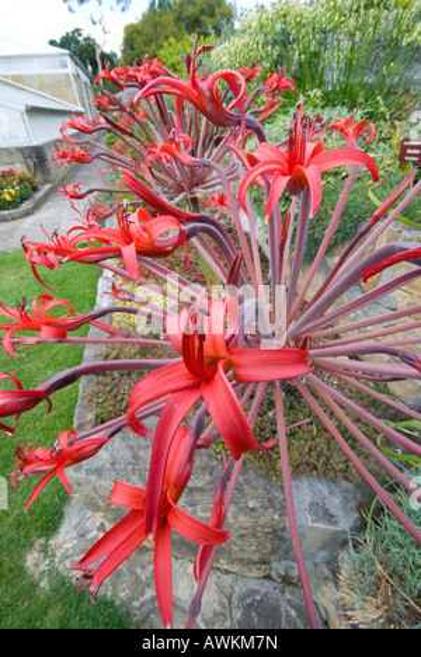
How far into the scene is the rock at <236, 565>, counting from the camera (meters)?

The camera is 0.442 m from the rock at <236, 565>.

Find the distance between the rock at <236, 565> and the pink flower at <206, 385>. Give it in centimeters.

Around 38.2 cm, point to point.

